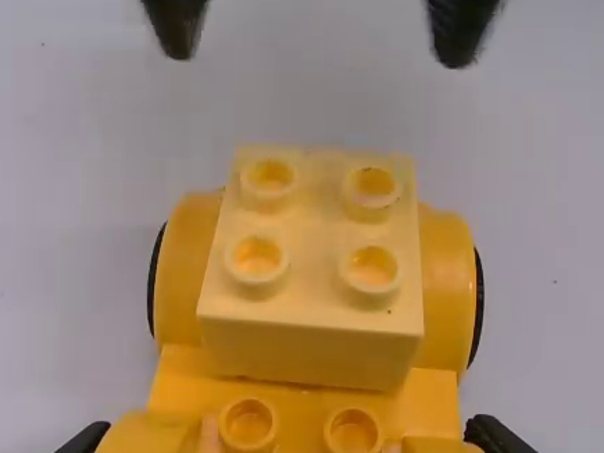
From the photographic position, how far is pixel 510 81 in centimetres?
18.9

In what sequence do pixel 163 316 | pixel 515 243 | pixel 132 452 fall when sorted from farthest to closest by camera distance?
pixel 515 243 → pixel 163 316 → pixel 132 452

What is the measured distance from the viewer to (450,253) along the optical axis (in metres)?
0.096

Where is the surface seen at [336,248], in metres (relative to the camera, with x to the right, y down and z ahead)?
(0.005, 0.004, 0.087)

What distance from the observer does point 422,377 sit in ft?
0.307

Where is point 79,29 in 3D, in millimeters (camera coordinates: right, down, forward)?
(-83, -73, 203)

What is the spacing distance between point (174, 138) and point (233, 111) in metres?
0.022

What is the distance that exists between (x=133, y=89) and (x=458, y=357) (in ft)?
0.446

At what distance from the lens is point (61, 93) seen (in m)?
0.176

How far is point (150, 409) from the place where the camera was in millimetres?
88

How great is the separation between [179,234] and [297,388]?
0.113 feet

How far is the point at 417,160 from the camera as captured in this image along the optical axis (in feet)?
0.525

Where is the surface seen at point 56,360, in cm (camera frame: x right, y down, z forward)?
(-5.2, 2.9, 11.3)

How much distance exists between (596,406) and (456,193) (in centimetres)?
6.4

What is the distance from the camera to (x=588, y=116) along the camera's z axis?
178mm

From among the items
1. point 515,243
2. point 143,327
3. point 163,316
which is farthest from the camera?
point 515,243

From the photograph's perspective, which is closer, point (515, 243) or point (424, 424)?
point (424, 424)

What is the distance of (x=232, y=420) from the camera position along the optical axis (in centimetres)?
8.6

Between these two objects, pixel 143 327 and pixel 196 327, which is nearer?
pixel 196 327

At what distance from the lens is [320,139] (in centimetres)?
16.5

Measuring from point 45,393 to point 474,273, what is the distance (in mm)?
88

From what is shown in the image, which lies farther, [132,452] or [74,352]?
[74,352]

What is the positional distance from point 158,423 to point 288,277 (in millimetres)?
29
